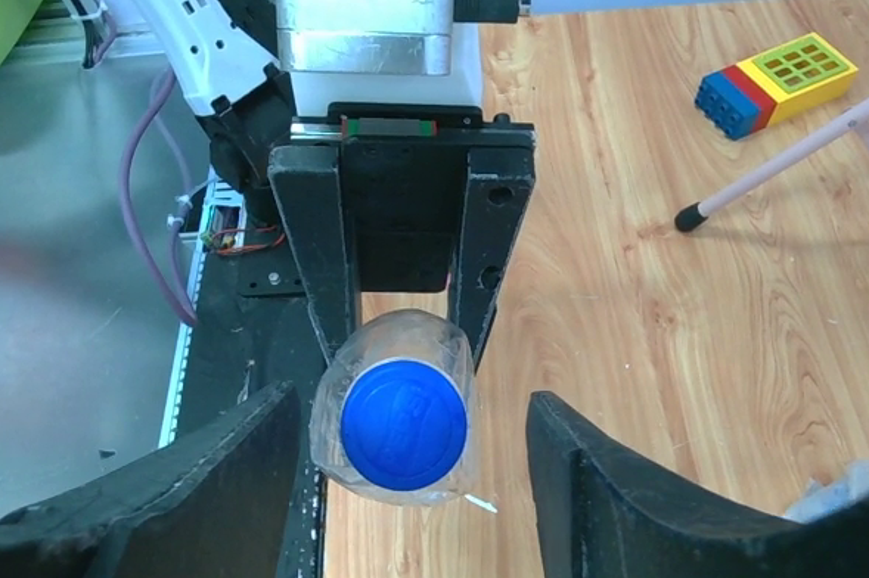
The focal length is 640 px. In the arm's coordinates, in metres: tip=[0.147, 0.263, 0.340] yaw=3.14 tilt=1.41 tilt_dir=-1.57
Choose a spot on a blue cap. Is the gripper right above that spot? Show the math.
Blue cap: pixel (404, 416)
Spot straight below the gripper: (410, 400)
Error right in the picture ≈ -0.001 m
Error up in the picture ≈ -0.006 m
Picture right, in the arm's axes = (cos(yaw), sin(yaw)) = (cos(3.14), sin(3.14)) = (-1.000, 0.002)
Picture up, in the arm's axes = (-sin(yaw), cos(yaw)) = (-0.002, -1.000)
Move = error right × picture right + error up × picture up = -0.001 × (-1.000, 0.002) + (-0.006) × (-0.002, -1.000) = (0.001, 0.006) m
New position = tip + move = (0.147, 0.263) + (0.001, 0.006) = (0.148, 0.269) m
Distance to move = √(0.001² + 0.006²) = 0.006 m
Lined up (within 0.02 m)? 0.006 < 0.02, so yes
